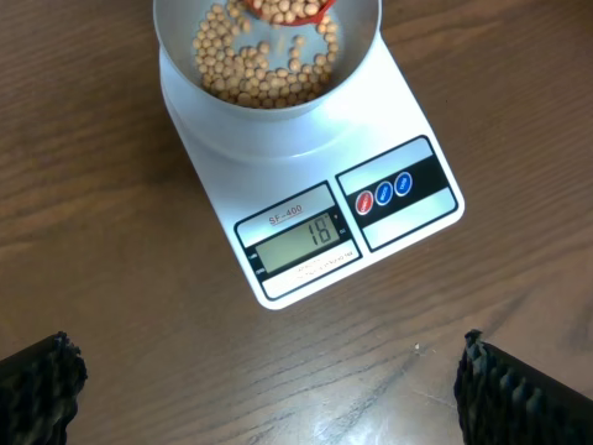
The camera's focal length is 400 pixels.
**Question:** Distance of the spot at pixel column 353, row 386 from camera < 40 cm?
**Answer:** yes

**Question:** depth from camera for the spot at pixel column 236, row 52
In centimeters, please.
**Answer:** 23.6 cm

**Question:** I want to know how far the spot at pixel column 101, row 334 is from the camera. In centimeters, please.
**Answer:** 25.8 cm

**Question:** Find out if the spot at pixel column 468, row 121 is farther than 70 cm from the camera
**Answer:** no

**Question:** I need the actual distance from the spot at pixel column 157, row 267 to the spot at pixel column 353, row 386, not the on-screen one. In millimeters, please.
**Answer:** 152 mm

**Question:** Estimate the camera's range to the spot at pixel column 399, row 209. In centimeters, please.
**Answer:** 26.6 cm

